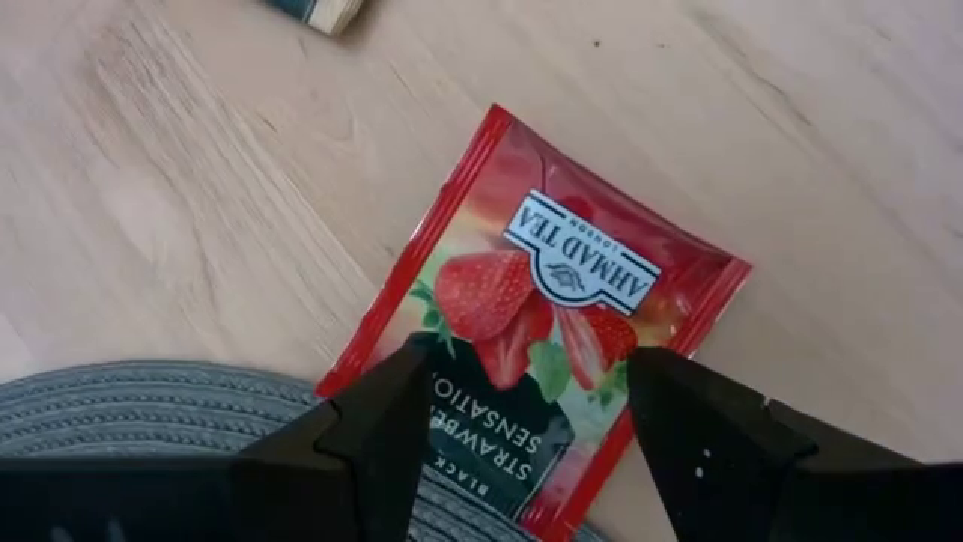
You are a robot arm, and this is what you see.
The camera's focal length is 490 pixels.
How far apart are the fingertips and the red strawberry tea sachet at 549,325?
0.7 in
